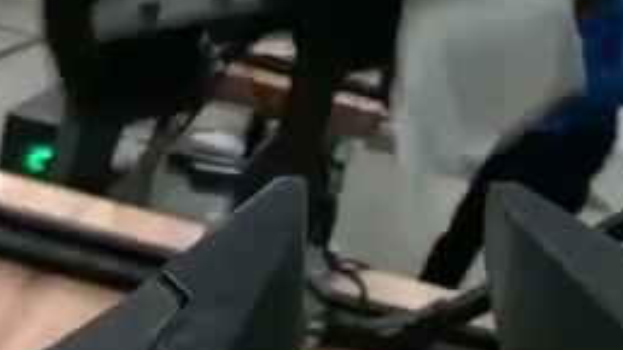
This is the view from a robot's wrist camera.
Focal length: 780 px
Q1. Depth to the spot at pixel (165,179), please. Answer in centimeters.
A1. ~297.4 centimeters

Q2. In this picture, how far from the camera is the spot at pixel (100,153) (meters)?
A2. ~2.079 meters

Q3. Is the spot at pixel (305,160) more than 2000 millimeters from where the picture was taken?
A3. no

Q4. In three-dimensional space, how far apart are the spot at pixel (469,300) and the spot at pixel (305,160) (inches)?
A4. ~9.0 inches

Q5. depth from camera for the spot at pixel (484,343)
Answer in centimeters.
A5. ~78.4 centimeters

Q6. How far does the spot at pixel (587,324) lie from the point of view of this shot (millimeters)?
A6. ~77 millimeters

